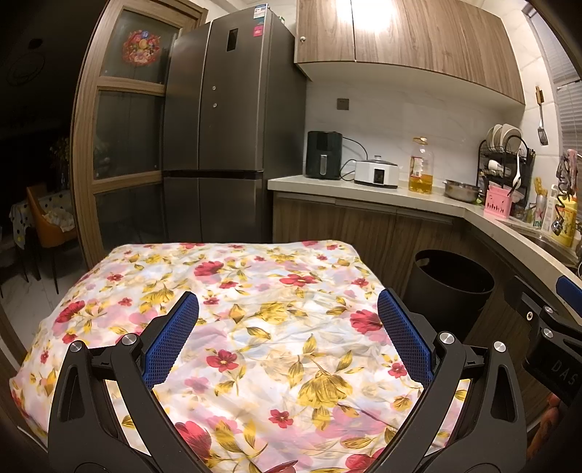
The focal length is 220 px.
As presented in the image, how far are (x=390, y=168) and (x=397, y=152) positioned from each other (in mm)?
326

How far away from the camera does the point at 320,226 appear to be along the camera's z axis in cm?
106.9

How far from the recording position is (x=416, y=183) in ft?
3.668

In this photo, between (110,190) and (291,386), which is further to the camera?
(110,190)

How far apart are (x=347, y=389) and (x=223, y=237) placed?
1.016 metres

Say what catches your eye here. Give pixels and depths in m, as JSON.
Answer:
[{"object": "grey fridge", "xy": [226, 127], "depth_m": 0.950}]

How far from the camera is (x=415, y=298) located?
1.311 feet

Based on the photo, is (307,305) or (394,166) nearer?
(307,305)

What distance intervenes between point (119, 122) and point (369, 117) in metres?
1.595

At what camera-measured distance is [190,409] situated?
170mm

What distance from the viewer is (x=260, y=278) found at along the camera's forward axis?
0.474 metres

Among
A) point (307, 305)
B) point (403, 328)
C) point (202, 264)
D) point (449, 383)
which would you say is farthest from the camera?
point (202, 264)

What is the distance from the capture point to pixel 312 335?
31.9cm

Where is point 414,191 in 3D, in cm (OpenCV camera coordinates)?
(74.6, -23.9, 114.0)

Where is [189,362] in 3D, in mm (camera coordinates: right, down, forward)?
(-132, 175, 237)

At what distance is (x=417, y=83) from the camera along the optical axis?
999 mm

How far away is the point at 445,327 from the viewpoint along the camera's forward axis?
0.333 meters

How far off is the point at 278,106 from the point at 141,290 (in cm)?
105.2
